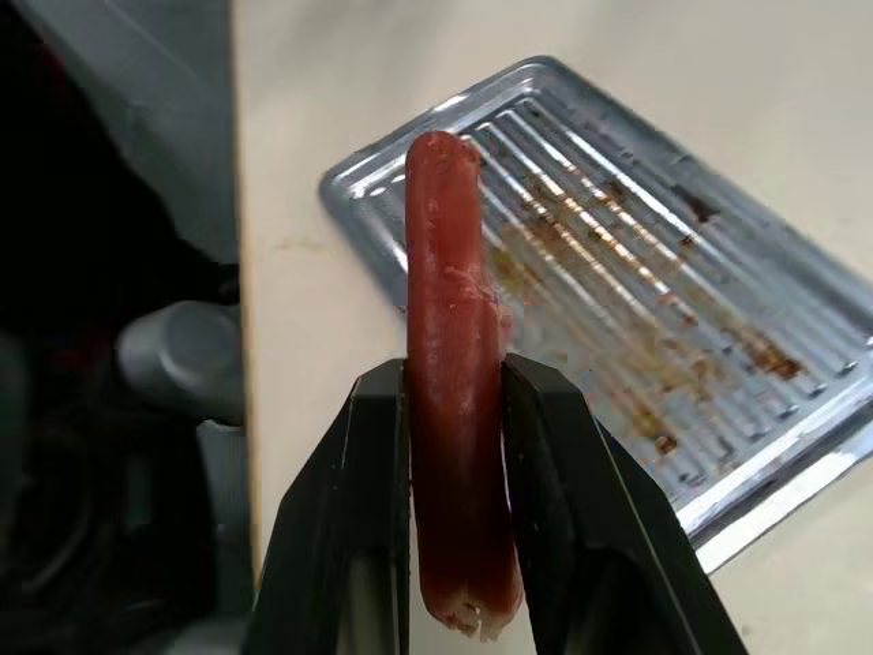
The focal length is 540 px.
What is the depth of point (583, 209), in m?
0.232
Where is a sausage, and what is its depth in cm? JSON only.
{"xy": [468, 562], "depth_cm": 8.4}
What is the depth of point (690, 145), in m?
0.238
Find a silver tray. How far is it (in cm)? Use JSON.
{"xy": [714, 337], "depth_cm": 19.8}
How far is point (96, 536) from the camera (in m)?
0.289
